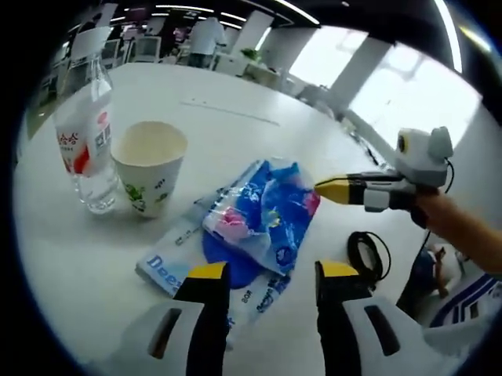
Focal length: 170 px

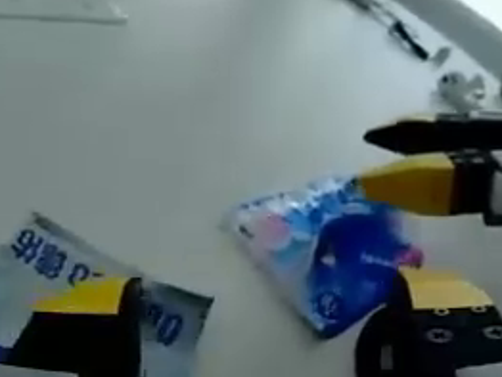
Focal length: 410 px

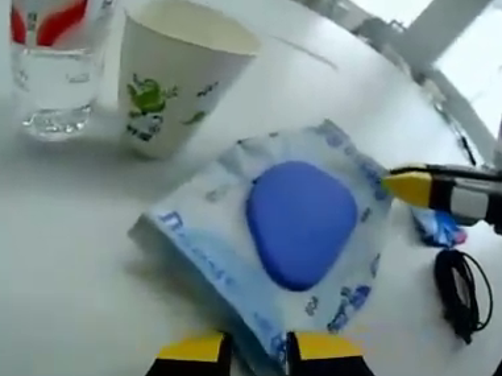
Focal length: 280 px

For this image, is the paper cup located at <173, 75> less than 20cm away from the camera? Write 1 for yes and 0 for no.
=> 1
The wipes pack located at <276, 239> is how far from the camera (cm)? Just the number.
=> 15.4
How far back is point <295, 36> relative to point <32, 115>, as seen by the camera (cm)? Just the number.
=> 37.0
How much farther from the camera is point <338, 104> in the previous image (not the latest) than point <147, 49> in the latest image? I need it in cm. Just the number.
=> 38.1
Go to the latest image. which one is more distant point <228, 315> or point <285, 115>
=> point <285, 115>
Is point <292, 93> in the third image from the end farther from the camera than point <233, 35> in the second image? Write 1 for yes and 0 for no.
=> 1
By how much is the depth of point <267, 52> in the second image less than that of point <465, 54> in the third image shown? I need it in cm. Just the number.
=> 130.7
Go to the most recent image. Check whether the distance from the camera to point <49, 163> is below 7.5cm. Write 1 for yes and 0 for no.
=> 0
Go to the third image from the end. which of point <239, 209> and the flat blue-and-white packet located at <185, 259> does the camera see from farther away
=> point <239, 209>
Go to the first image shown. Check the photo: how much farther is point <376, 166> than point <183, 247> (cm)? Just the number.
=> 72.9
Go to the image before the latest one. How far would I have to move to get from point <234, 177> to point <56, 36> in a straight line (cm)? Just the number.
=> 21.1
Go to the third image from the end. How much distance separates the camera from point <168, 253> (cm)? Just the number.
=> 12.0
